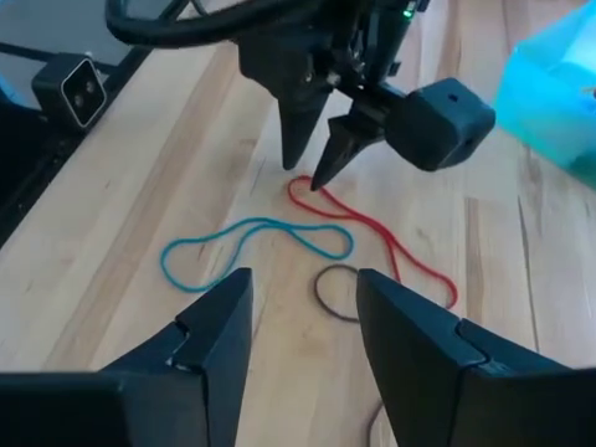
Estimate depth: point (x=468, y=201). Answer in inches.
13 in
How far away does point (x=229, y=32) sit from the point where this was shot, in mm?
189 mm
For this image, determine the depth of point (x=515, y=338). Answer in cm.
27 cm
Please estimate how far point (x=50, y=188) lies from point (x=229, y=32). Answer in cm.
20 cm
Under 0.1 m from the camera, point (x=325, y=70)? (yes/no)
no
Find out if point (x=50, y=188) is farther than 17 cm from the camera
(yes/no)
yes
